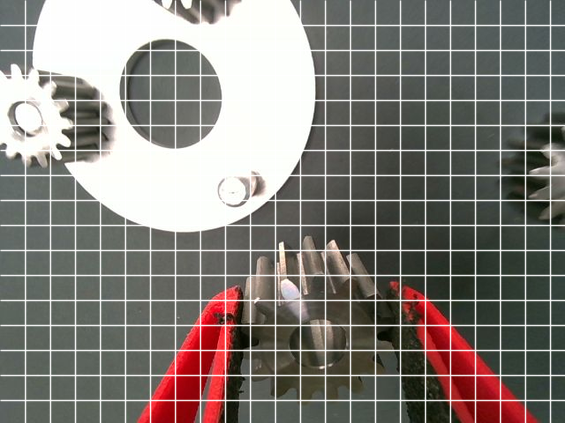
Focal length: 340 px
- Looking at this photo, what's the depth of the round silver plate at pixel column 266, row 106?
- 16.1 centimetres
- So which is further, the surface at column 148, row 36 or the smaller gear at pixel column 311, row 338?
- The surface at column 148, row 36
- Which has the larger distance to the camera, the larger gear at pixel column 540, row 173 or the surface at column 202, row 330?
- The larger gear at pixel column 540, row 173
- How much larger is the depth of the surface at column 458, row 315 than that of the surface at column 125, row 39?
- 2.8 centimetres
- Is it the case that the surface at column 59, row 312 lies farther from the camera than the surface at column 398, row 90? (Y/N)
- Y
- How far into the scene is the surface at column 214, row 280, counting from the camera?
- 19.0 centimetres
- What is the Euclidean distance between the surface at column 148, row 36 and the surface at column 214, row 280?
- 12.7 centimetres
